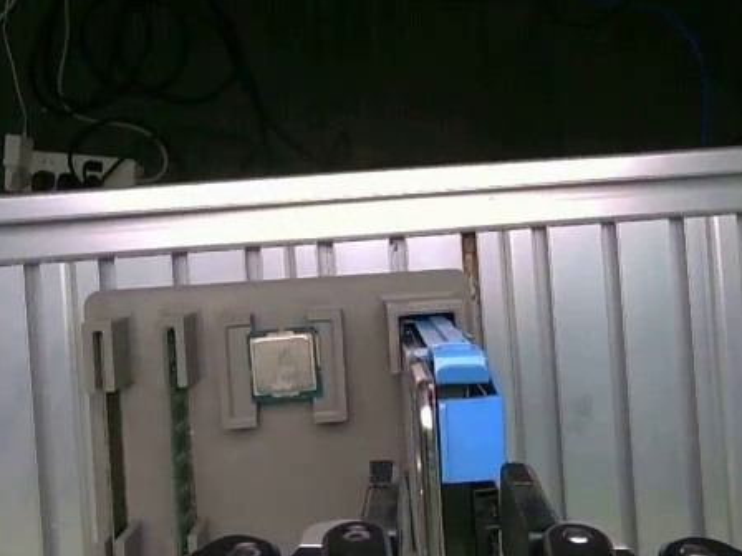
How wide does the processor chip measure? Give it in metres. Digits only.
0.034
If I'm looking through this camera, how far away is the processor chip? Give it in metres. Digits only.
0.340
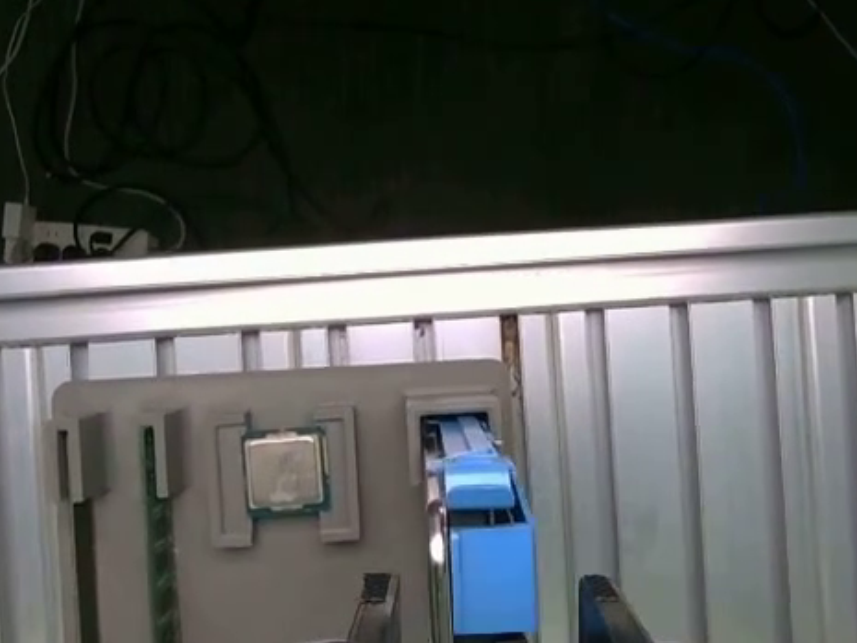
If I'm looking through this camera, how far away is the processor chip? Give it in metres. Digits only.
0.316
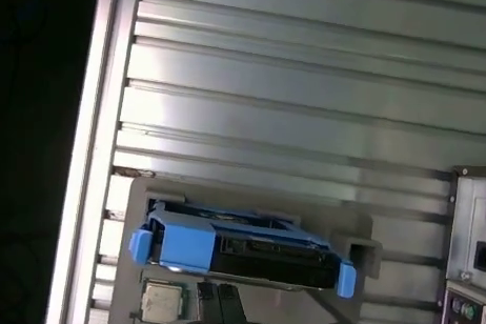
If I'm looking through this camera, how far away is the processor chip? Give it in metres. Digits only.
0.348
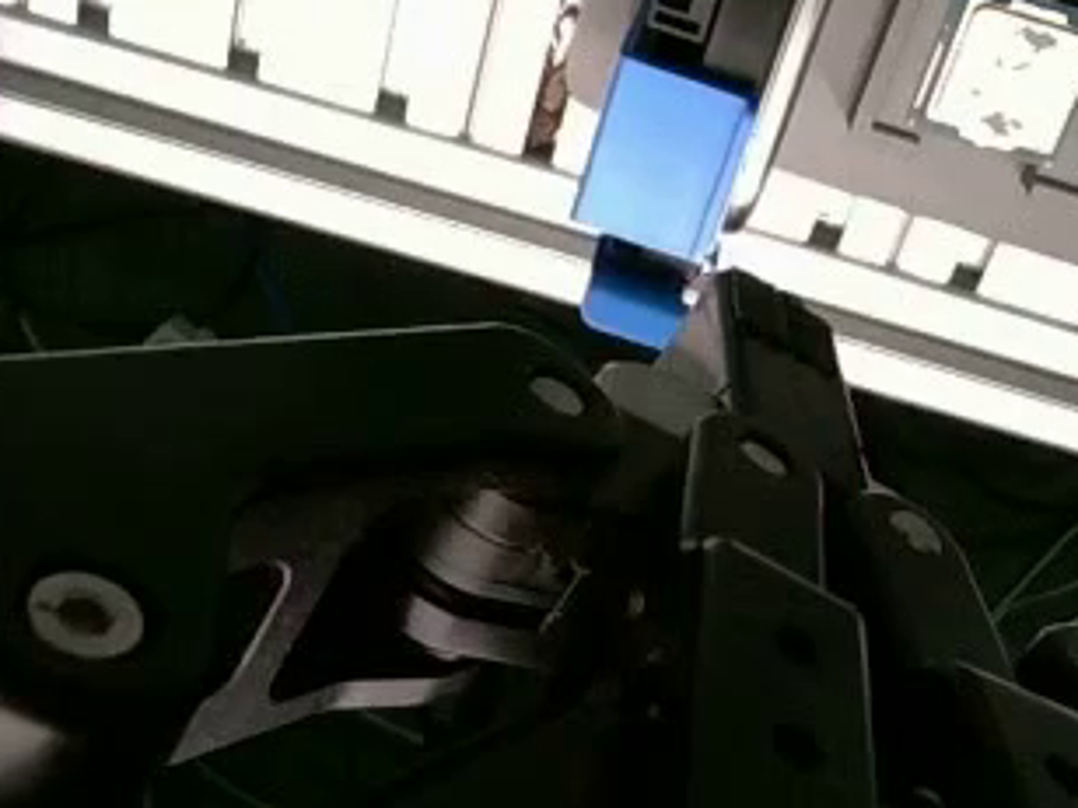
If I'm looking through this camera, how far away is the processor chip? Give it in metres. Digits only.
0.326
